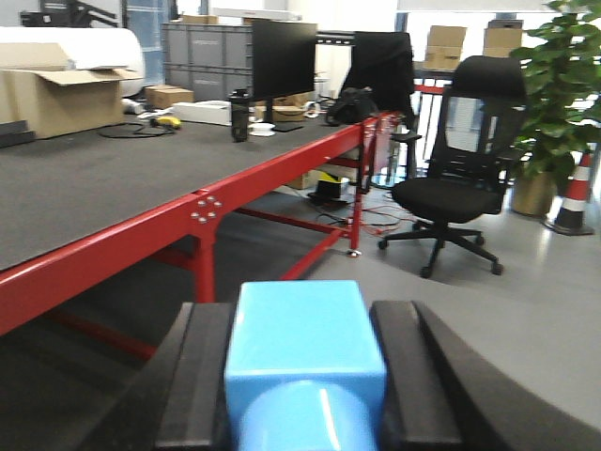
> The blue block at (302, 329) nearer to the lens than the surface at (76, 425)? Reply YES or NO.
YES
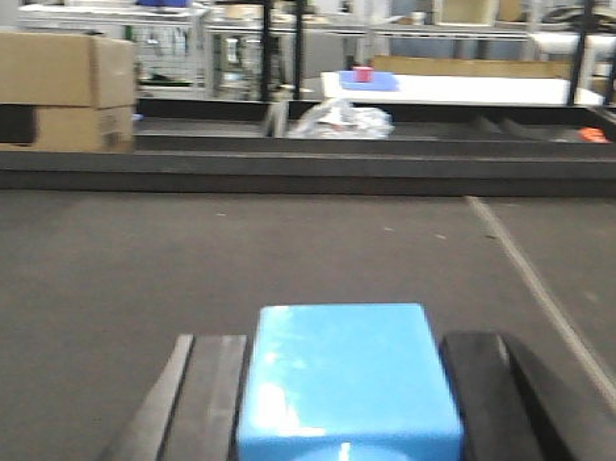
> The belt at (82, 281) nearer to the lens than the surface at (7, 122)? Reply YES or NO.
YES
